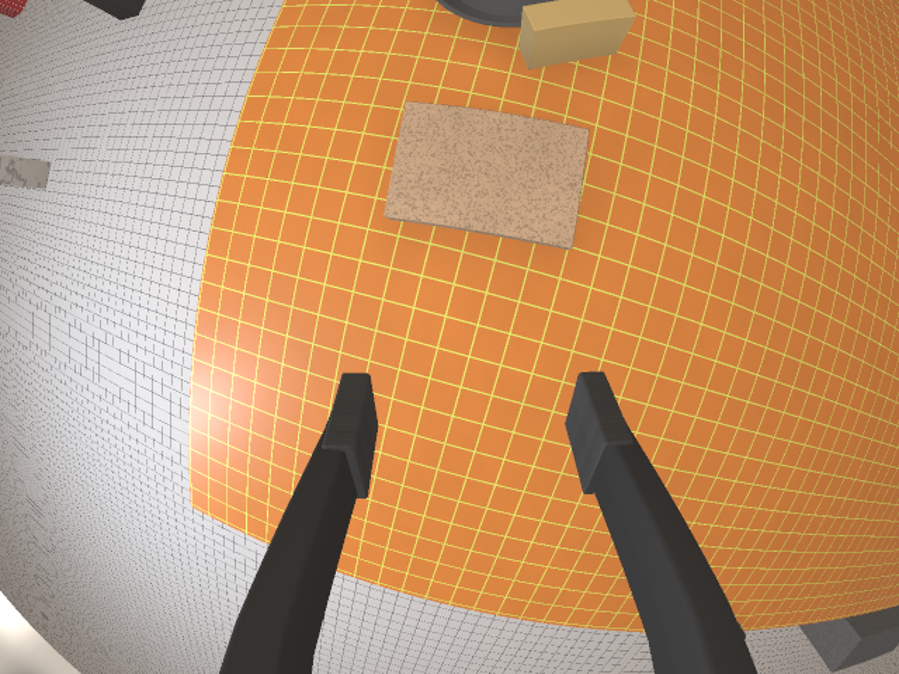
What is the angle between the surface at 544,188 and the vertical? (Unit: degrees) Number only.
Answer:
90
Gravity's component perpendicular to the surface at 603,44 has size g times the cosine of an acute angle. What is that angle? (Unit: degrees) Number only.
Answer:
90
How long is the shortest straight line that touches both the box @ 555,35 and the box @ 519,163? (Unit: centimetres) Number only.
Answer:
5.0
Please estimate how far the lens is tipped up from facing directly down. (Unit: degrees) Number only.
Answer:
11
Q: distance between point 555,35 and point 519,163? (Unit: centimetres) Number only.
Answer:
10.1
